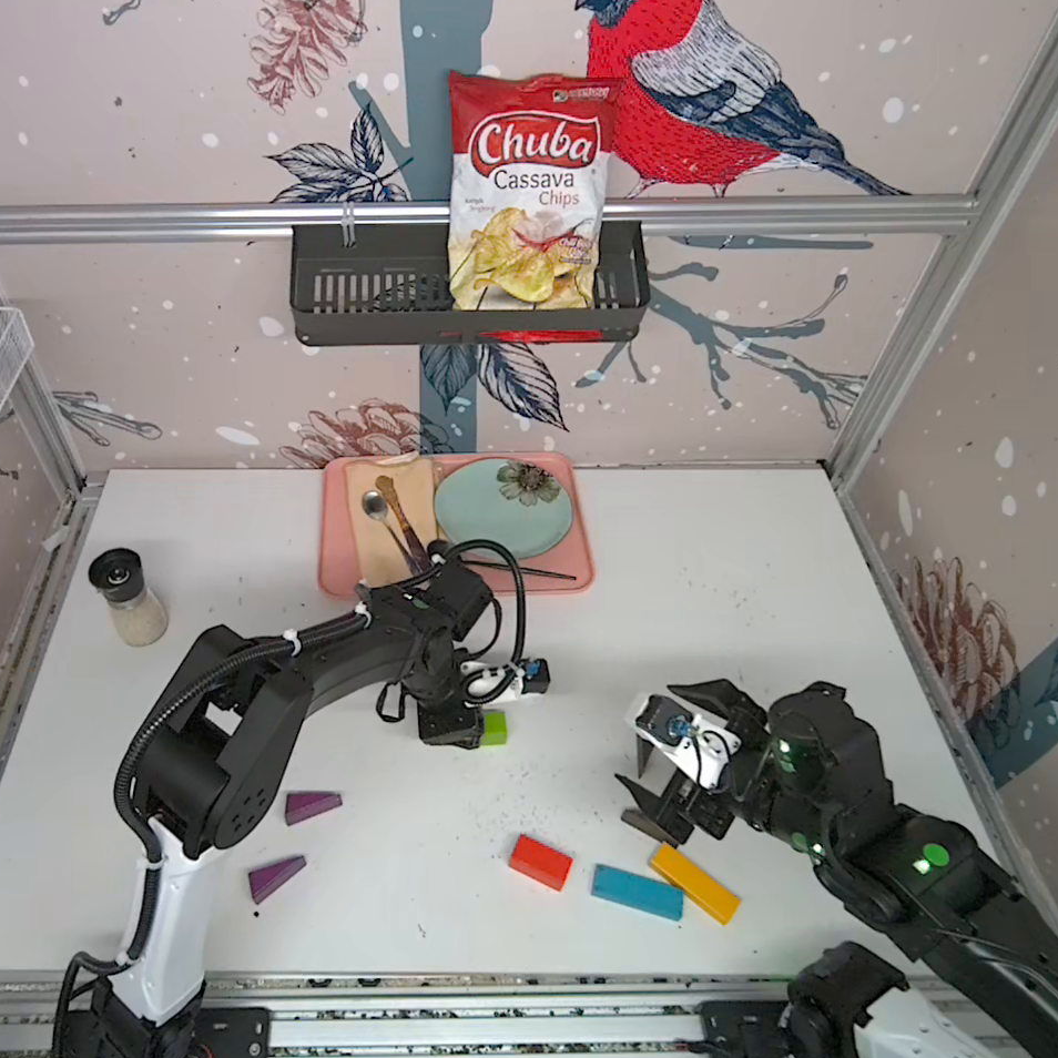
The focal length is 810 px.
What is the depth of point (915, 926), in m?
0.52
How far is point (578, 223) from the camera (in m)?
0.86
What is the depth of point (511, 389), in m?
1.18
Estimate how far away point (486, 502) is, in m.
1.18
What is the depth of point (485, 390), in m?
1.18
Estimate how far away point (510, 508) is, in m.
1.18
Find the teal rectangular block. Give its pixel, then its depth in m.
(655, 897), 0.835 m
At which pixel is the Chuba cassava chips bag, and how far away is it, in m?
(527, 185), 0.853 m
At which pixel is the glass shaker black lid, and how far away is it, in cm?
(136, 616), 101.1 cm
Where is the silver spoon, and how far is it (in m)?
(373, 501), 1.169 m
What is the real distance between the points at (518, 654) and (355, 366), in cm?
50.4
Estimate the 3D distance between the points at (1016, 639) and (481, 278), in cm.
73.8
